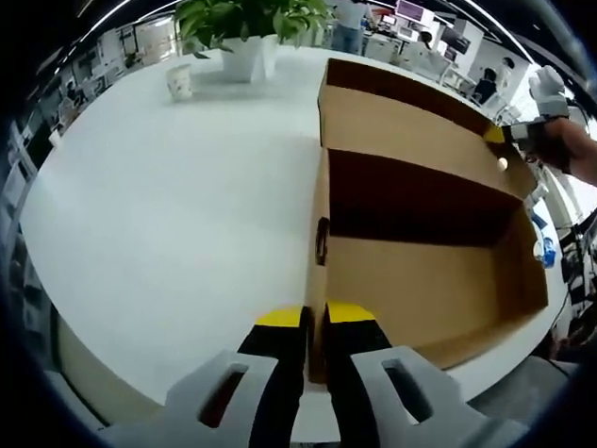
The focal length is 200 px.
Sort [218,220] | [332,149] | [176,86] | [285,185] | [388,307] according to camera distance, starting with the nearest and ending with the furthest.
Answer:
[332,149] < [388,307] < [218,220] < [285,185] < [176,86]

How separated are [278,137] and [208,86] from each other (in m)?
0.326

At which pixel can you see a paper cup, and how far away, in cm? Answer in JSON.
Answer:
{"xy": [179, 82], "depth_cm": 30.7}

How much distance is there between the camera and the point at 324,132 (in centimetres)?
14.6

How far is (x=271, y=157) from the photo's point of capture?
257mm

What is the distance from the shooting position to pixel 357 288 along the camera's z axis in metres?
0.170

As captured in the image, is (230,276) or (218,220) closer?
(230,276)

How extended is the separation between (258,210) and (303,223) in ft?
0.166

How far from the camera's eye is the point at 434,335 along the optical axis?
0.146 m

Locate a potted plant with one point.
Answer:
(244, 35)

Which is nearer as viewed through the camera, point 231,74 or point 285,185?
point 285,185

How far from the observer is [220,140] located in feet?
0.901

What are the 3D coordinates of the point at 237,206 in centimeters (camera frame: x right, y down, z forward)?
(-6.9, -2.0, 21.8)

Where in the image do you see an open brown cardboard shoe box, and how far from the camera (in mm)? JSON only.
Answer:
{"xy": [427, 280], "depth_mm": 172}

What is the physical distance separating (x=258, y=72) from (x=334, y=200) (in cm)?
42.0

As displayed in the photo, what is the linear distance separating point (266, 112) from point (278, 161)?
138 millimetres

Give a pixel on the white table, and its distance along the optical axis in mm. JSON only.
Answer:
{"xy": [176, 214], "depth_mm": 207}

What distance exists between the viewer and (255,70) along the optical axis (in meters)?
0.367

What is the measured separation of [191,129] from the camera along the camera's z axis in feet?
0.952

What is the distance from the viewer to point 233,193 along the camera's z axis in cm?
22.5

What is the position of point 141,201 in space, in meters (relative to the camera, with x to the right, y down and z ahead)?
(-0.218, -0.028, 0.213)
